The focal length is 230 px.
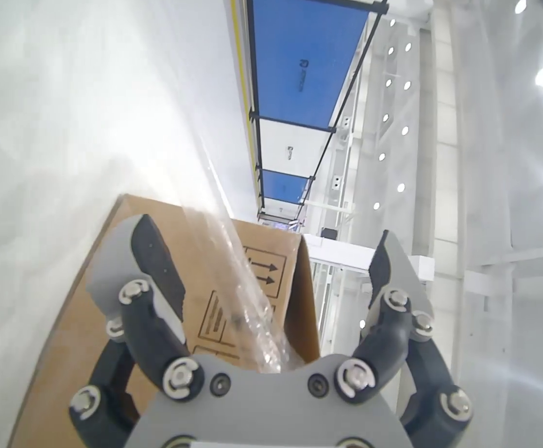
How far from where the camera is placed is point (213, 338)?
0.515ft

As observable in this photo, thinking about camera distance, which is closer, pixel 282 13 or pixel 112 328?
pixel 112 328

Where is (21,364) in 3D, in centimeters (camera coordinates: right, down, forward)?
(-16.4, 9.2, 13.8)

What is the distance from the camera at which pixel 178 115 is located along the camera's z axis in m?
0.255

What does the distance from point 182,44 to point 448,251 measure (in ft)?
16.754

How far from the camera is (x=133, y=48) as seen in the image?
167 millimetres

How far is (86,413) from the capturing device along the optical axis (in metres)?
0.061

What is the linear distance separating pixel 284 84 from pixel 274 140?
989 mm

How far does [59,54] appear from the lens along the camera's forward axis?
118 mm

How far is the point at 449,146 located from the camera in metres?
4.513

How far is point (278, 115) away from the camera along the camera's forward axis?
116.25 inches

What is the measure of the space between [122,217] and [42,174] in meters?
0.068

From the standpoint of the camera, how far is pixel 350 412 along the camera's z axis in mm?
54

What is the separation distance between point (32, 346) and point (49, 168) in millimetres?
120

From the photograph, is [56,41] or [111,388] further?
[56,41]

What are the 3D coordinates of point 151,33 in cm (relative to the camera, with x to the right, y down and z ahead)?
(-10.0, -15.7, 18.0)

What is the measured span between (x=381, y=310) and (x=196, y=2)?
74.92 inches

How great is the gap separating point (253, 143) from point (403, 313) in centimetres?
385.2

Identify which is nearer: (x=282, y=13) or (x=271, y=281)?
(x=271, y=281)

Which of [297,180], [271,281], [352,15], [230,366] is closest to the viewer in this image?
[230,366]

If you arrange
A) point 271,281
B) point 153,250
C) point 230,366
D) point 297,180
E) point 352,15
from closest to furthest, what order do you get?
point 230,366
point 153,250
point 271,281
point 352,15
point 297,180

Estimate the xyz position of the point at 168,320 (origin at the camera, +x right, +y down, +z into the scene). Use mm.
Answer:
(-36, 34, 81)

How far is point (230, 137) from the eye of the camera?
101.34 inches
